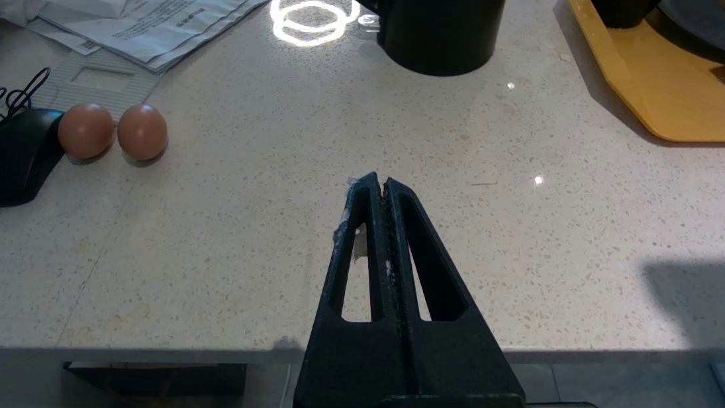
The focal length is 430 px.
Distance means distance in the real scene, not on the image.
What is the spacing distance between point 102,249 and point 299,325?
18.0 cm

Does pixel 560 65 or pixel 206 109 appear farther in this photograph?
pixel 560 65

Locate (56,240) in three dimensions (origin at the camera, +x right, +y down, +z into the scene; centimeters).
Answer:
(-25.9, 3.1, 35.1)

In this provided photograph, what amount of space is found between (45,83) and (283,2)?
299 mm

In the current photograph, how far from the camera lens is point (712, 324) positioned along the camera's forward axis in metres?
0.332

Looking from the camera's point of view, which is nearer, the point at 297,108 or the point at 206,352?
the point at 206,352

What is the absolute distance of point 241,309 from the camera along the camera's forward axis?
1.057 ft

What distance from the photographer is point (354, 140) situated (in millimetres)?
428

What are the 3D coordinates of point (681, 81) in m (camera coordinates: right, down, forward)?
(0.347, -0.133, 0.488)

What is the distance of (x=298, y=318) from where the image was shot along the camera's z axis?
0.320 m

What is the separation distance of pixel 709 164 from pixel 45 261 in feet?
1.964

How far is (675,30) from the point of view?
1.734 ft

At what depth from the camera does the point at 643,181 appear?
409 millimetres

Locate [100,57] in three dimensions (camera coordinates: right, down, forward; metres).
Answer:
(-0.299, -0.167, 0.477)

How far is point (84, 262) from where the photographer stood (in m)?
0.340

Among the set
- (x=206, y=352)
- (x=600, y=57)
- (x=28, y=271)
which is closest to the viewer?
(x=206, y=352)

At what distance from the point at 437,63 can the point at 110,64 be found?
36.3 cm

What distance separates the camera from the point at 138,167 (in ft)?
1.299

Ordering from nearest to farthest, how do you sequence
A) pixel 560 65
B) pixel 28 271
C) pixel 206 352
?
pixel 206 352 → pixel 28 271 → pixel 560 65

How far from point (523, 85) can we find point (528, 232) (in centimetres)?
19.5

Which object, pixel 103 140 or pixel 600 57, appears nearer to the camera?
pixel 103 140

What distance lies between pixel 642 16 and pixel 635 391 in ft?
3.062

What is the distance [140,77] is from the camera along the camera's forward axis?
464 millimetres
